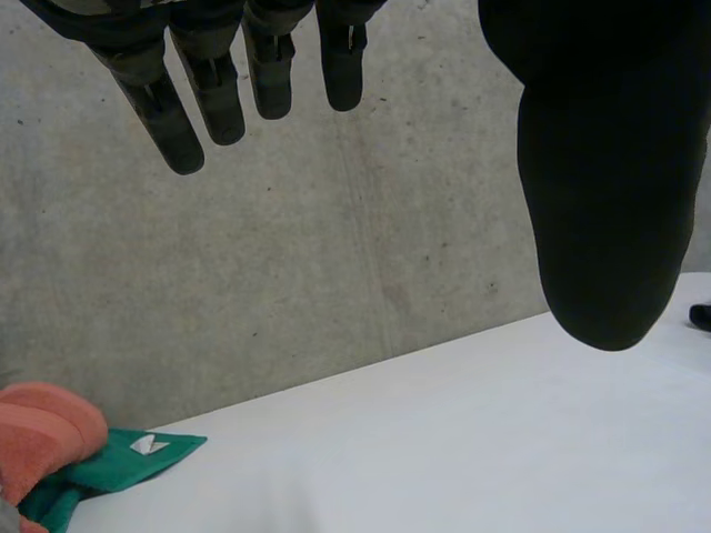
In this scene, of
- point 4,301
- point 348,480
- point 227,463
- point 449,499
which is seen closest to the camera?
point 449,499

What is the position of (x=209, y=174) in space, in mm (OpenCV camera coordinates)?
(-221, -144, 654)

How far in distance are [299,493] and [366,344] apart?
0.345 m

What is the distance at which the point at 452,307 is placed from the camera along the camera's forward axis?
0.769 meters

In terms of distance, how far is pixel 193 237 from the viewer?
2.146 feet

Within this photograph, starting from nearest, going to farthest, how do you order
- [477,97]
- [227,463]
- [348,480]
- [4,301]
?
[348,480] < [227,463] < [4,301] < [477,97]

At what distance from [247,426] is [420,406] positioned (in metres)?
0.237

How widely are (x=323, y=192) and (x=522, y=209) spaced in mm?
366

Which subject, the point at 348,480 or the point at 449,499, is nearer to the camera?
the point at 449,499

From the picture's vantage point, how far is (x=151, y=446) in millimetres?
568

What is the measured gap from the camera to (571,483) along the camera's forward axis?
1.118 feet

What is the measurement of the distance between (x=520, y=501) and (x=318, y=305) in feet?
1.433

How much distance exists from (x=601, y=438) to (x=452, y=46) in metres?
0.638

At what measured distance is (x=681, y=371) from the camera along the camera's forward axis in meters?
0.478

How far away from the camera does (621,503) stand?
311mm

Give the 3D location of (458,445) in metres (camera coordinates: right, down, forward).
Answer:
(0.101, 0.174, 0.430)

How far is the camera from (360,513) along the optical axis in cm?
36.0

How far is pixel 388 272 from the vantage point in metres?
0.735

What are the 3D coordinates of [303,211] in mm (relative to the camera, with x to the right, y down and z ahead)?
(-84, -93, 693)

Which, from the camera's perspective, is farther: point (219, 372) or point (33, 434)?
point (219, 372)

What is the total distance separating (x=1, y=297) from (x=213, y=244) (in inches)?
11.47

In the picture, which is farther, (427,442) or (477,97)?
(477,97)

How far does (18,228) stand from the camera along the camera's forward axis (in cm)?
59.6
